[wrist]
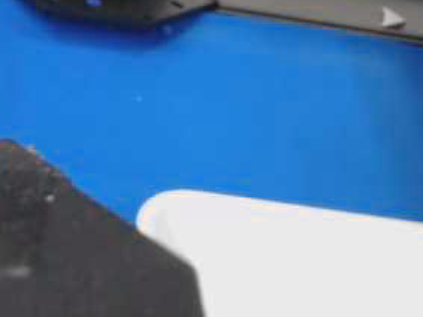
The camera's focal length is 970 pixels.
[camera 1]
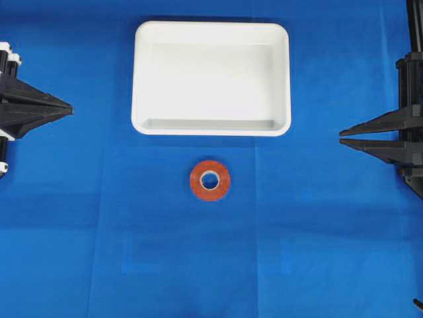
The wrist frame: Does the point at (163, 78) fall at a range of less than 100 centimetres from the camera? Yes.
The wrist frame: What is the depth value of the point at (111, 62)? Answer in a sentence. It's about 66.1 centimetres away.
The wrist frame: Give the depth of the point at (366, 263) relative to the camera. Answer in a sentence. It's about 49.4 centimetres away.
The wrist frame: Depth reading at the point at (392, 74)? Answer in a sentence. It's about 72.0 centimetres away.
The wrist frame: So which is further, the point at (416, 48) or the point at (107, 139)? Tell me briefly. Farther: the point at (416, 48)
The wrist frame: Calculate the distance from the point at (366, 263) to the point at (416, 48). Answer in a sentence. They're about 30.4 centimetres apart.
